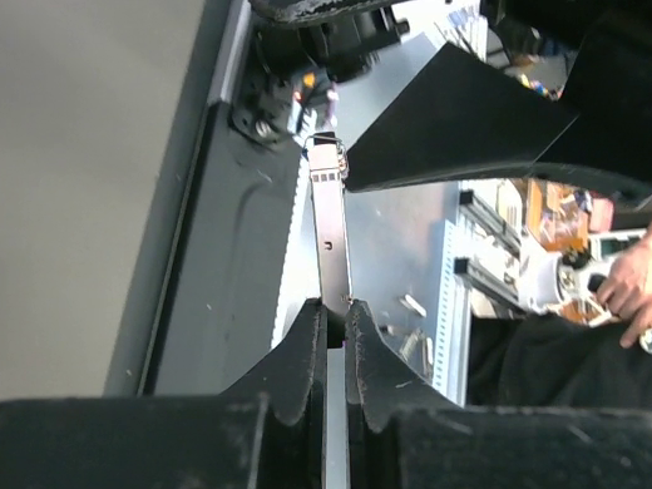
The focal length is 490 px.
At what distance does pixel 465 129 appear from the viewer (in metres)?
0.190

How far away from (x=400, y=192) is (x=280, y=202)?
0.857ft

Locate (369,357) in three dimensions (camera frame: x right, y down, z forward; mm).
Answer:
(9, 23, 98)

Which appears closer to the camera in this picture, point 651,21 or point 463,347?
point 651,21

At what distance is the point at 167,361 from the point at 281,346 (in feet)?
1.048

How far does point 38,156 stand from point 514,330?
0.969 metres

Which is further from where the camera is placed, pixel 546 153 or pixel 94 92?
pixel 94 92

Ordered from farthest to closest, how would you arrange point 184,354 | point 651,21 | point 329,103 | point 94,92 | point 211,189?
point 329,103 > point 211,189 > point 184,354 > point 94,92 > point 651,21

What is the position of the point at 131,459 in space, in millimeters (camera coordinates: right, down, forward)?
(-12, 14, 31)

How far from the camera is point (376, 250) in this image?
0.653 meters

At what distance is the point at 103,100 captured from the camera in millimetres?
369

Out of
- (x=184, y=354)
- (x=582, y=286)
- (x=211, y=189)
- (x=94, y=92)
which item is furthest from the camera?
(x=582, y=286)

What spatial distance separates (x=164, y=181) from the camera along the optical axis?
412 mm

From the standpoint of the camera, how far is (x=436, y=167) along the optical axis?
0.615 feet

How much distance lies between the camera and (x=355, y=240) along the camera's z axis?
2.014ft

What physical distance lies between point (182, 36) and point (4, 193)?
0.678 feet

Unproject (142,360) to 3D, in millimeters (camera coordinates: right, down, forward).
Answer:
(-144, 91, 384)

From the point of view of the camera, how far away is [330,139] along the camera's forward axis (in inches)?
5.36

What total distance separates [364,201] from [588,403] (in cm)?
63.8

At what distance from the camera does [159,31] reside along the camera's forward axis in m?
0.412

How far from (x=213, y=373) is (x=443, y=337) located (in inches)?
17.51

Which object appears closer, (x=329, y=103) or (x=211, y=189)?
(x=211, y=189)

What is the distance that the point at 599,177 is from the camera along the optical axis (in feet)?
0.588
